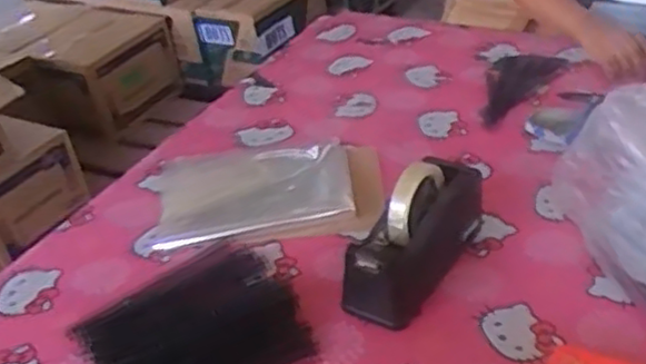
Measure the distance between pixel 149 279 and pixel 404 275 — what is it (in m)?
0.322

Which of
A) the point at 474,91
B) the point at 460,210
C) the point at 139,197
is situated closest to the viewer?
the point at 460,210

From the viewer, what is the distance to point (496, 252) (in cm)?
88.3

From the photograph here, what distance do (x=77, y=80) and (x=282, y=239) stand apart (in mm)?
1841

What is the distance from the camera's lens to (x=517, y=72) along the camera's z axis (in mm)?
1300

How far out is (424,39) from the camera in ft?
4.759

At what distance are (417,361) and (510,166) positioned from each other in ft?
1.352

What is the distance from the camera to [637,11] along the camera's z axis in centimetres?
136.9

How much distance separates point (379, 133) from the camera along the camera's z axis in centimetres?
117.1

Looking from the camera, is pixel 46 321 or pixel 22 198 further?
pixel 22 198

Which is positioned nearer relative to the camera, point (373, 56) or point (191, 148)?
point (191, 148)

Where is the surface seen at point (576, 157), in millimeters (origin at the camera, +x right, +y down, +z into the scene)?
(285, -28, 808)

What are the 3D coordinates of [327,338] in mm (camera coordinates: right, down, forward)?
(6, 171, 799)

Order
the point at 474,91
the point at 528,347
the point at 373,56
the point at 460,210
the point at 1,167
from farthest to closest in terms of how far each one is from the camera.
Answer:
the point at 1,167 → the point at 373,56 → the point at 474,91 → the point at 460,210 → the point at 528,347

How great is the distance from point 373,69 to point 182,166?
16.33 inches

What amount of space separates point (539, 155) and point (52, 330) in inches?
26.87

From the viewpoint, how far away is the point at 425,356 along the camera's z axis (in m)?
0.753

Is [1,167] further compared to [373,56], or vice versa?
[1,167]

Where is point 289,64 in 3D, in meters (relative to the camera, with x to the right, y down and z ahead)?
(-0.056, -0.212, 1.384)

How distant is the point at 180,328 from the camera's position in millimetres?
798

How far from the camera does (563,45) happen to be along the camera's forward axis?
4.433 feet

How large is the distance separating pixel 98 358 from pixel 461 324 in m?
0.383

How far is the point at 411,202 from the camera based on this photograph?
0.808m
